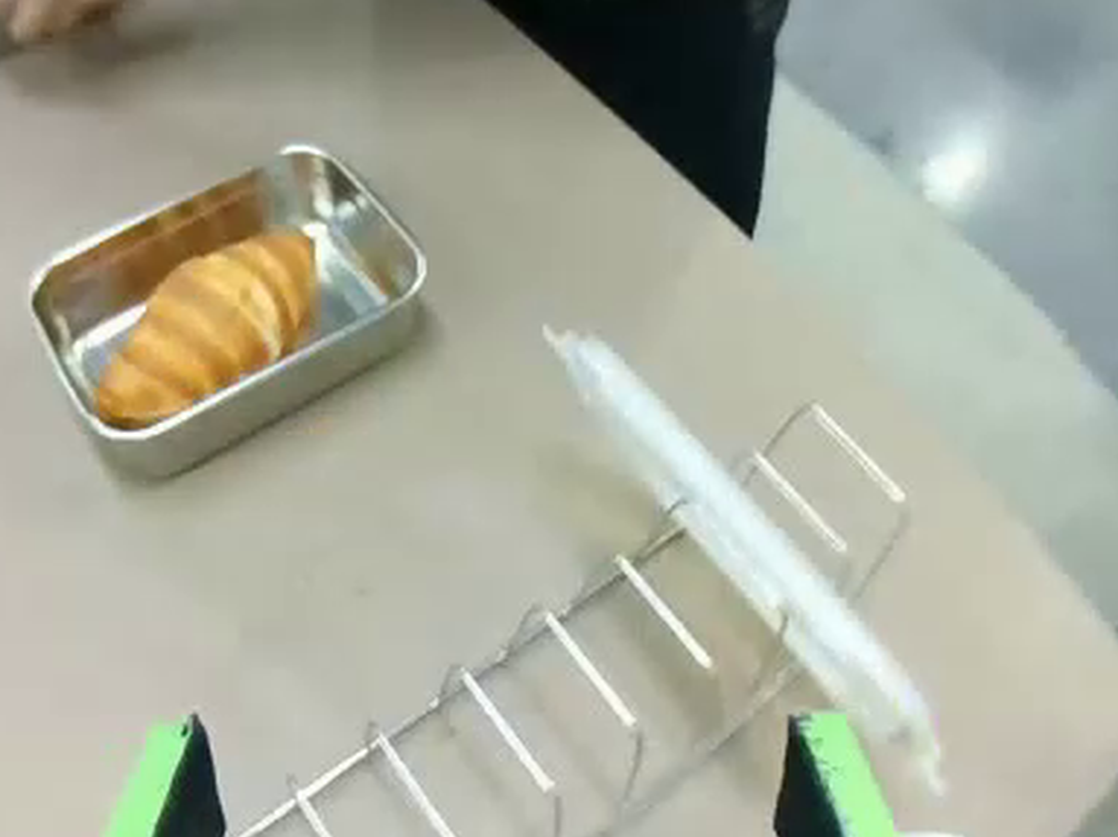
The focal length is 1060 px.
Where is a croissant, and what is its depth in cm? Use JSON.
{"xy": [229, 313], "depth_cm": 51.6}
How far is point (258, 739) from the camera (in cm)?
44.2
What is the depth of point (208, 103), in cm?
66.1
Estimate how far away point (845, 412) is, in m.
0.532
